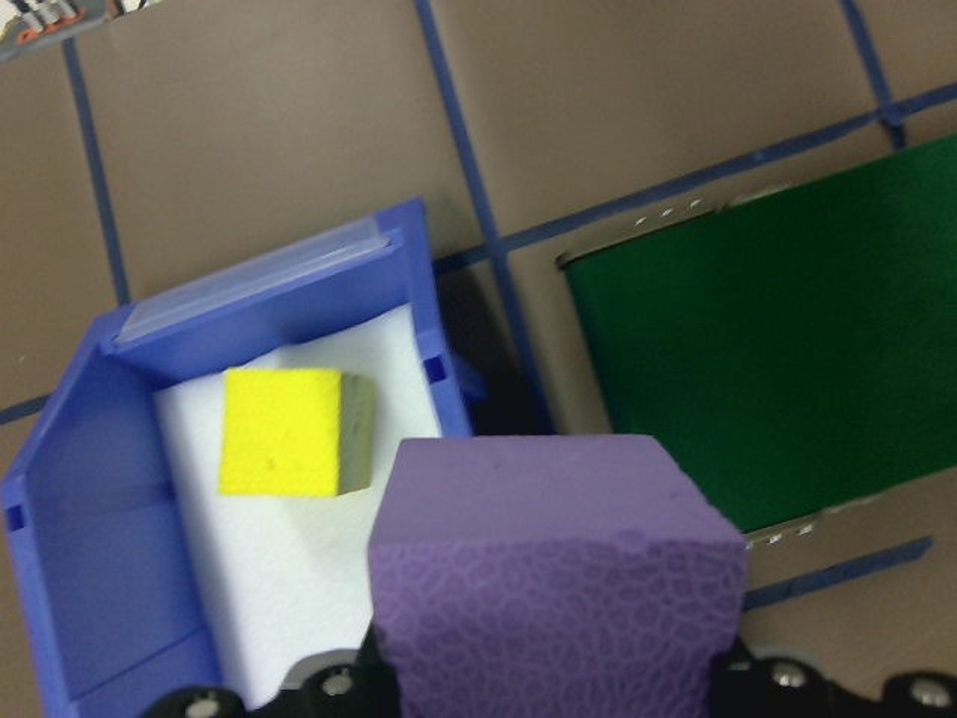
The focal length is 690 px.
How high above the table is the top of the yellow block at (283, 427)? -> 3.7 in
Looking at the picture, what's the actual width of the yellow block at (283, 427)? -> 2.3 in
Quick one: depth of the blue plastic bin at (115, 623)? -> 12.8 in
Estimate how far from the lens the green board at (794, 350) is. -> 13.0 in
